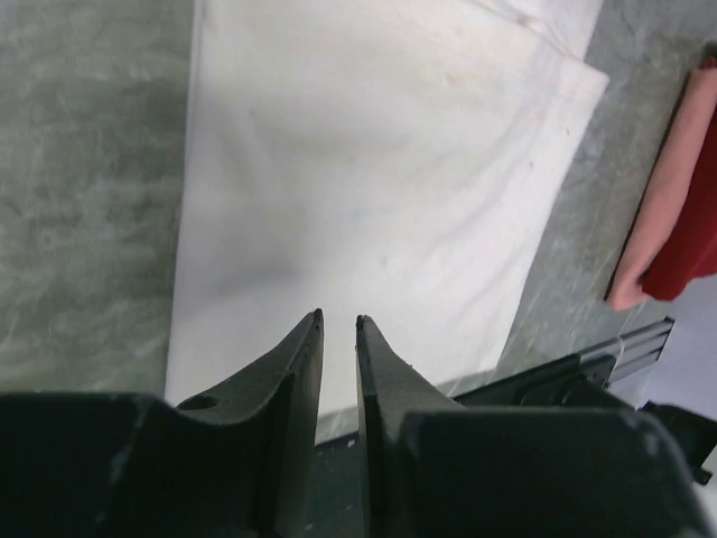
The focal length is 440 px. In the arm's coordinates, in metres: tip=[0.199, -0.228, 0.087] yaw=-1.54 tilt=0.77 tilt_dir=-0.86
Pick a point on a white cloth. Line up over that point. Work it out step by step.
White cloth: pixel (382, 146)
Spot straight below the gripper: (246, 254)
Error right in the picture: about 0.076 m
Error up in the picture: about 0.044 m
Picture right, in the arm's axes = (cos(yaw), sin(yaw)) = (cos(-1.54), sin(-1.54)) = (0.031, -1.000)
Picture up, in the arm's axes = (-sin(yaw), cos(yaw)) = (1.000, 0.031)
Move = error right * picture right + error up * picture up = 0.076 * (0.031, -1.000) + 0.044 * (1.000, 0.031) = (0.046, -0.075) m
Target = tip + move = (0.199, -0.228) + (0.046, -0.075) = (0.245, -0.303) m
Distance to move = sqrt(0.046^2 + (-0.075)^2) = 0.088 m
Lined up to begin with (within 0.02 m)? 0.088 >= 0.02, so no
